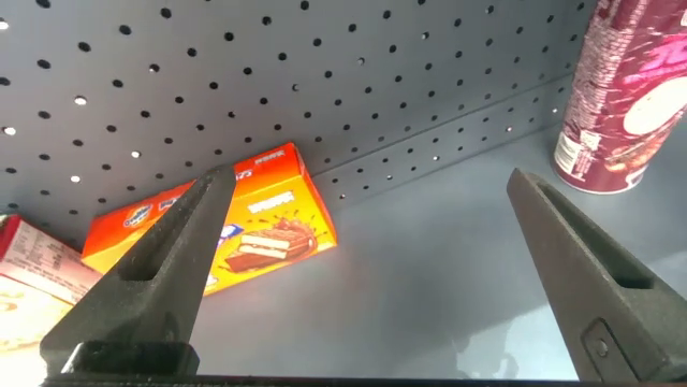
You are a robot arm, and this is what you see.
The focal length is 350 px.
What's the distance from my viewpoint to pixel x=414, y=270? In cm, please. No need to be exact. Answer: 29 centimetres
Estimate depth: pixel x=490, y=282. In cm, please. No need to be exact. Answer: 27 centimetres
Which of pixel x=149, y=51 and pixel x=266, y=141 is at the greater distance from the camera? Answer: pixel x=266, y=141
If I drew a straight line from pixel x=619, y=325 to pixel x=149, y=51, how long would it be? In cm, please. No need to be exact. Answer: 24 centimetres
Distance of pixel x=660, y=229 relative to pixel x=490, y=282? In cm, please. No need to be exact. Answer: 14 centimetres
